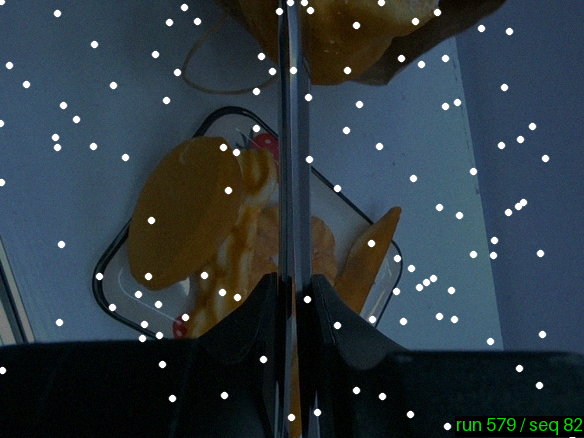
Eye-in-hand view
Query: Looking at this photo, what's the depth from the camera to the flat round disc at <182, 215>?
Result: Depth: 31.4 centimetres.
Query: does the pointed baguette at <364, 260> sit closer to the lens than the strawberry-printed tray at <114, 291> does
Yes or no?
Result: No
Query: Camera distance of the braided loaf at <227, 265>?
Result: 36.8 centimetres or so.
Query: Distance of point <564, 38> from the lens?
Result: Roughly 53.0 centimetres from the viewpoint.
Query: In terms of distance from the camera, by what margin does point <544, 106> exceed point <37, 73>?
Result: Approximately 24.8 centimetres.
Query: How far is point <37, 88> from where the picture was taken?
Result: I'd estimate 32.7 centimetres.
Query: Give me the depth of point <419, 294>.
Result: Close to 59.0 centimetres.
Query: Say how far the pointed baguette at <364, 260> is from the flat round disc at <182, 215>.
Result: Looks like 24.6 centimetres.
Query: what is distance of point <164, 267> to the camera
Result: I'd say 31.4 centimetres.
